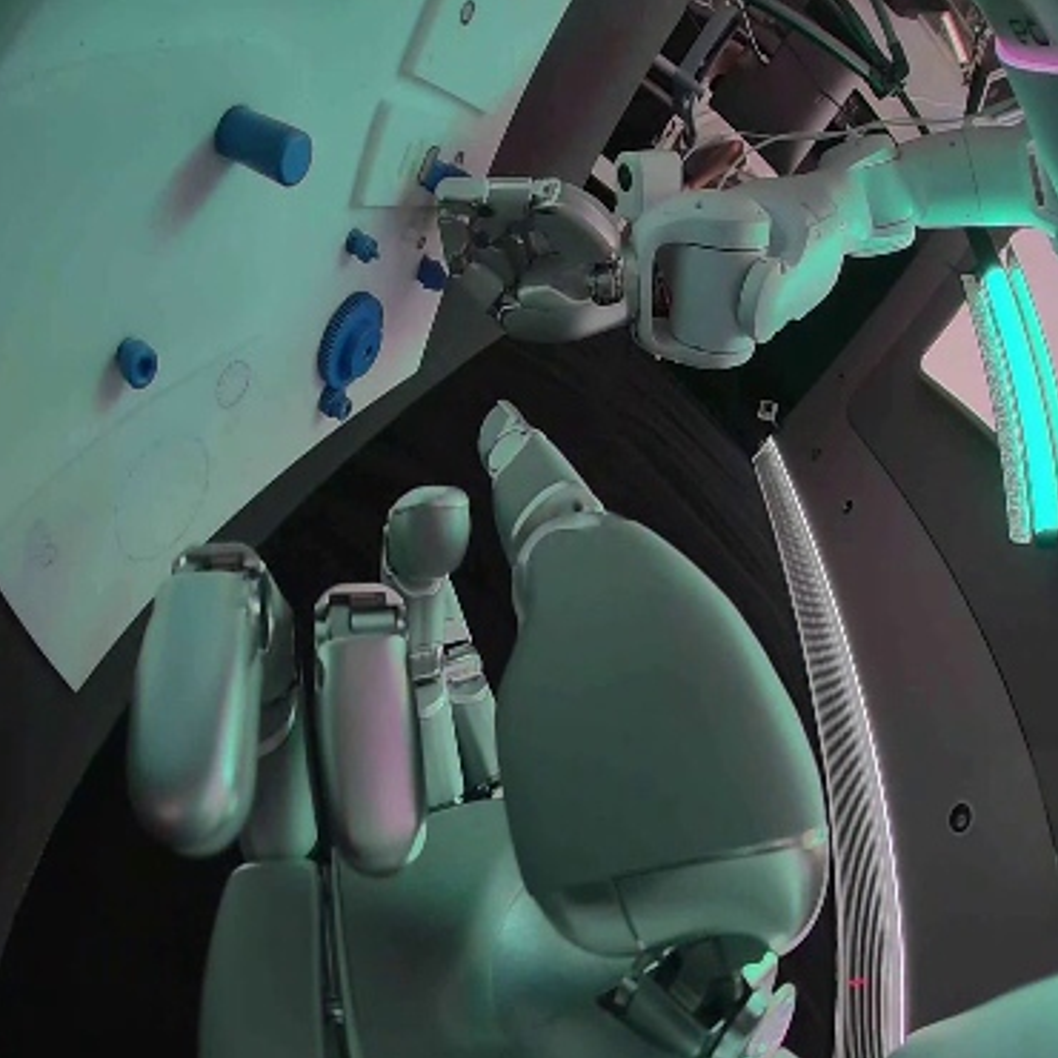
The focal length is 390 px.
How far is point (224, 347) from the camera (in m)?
0.137
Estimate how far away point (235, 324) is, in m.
0.137
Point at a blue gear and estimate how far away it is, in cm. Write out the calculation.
Pixel: (350, 350)
Opposite edges: (321, 402), (373, 297)
Size in pixels = sqrt((373 - 321)^2 + (402 - 297)^2) = 117 px
Actual size: about 7.3 cm
Distance = focal length * actual size / size in pixels = 390 * 7.3 / 117 = 24.3 cm
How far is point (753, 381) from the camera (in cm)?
228.1
